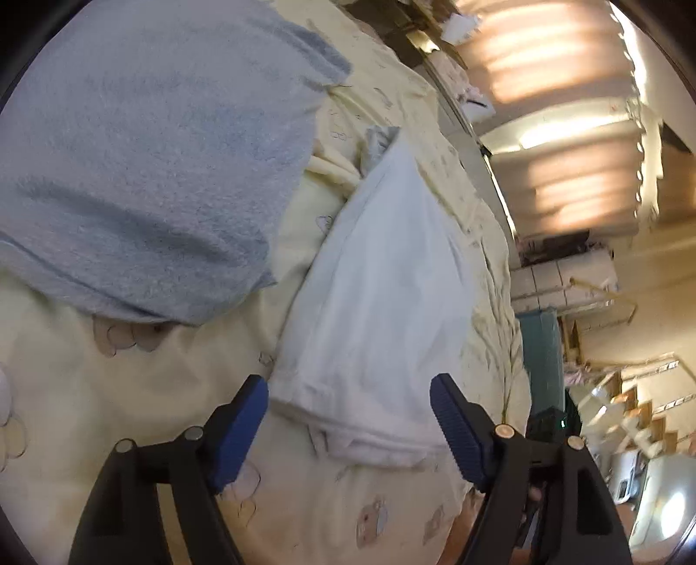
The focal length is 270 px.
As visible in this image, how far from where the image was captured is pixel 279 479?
188 mm

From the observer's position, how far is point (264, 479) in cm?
17.8

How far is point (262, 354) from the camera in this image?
19.7 cm

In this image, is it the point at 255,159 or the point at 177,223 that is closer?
the point at 177,223

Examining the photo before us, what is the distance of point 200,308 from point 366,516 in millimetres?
290

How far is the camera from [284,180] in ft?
0.62

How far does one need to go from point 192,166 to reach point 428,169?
46.8 centimetres

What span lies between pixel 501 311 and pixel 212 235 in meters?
0.85

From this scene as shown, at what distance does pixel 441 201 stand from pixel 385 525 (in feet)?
1.91

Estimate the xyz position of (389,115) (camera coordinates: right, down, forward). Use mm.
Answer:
(79, -350, 407)

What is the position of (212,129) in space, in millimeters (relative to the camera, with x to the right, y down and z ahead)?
(-90, -115, 134)

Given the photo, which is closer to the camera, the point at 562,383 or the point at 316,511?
the point at 316,511

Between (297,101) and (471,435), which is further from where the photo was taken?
(297,101)

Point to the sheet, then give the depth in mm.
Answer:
(131,413), 108 mm

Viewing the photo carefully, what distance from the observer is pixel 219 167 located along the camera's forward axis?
143mm

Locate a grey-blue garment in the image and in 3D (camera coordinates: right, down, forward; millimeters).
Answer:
(152, 165), at (-112, -79, 109)

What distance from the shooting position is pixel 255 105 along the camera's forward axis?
0.15 meters

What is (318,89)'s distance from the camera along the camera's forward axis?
0.20 m

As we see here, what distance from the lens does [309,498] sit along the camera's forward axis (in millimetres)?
206
